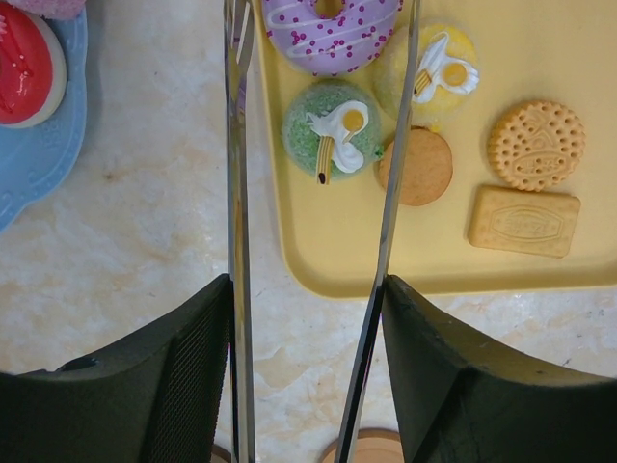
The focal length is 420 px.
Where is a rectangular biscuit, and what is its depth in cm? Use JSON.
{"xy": [523, 220], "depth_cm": 23.5}
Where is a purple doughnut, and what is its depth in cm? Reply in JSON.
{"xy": [330, 33], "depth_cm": 20.0}
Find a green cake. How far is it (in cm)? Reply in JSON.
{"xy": [330, 140], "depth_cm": 21.2}
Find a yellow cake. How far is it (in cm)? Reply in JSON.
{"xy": [442, 72], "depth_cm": 19.7}
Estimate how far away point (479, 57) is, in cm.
22.4
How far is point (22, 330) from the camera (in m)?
0.303
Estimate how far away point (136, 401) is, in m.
0.063
